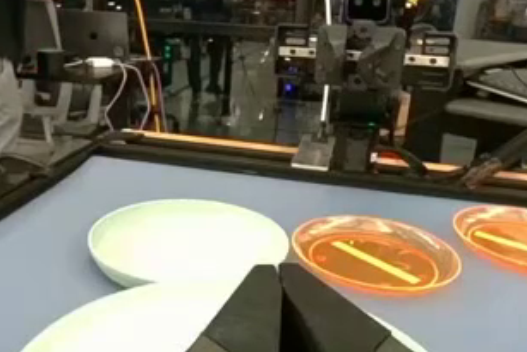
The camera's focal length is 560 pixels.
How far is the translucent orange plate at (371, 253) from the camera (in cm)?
51.7
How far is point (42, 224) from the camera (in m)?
0.571
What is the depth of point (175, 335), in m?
0.364
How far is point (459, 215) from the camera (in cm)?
63.7
